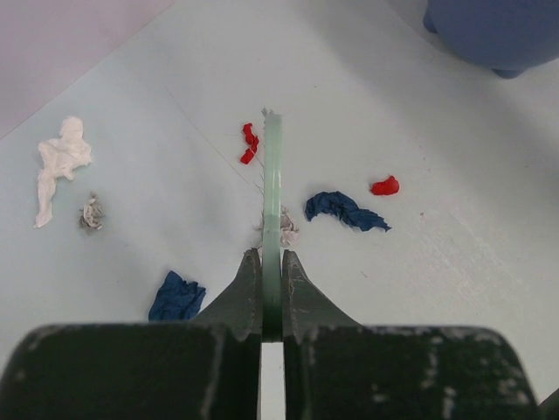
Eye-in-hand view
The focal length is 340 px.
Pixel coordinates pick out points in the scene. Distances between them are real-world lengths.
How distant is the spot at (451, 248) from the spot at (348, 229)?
12.7 cm.
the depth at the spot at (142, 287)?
44.3 cm.
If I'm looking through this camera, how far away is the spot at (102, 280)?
44.9 cm.
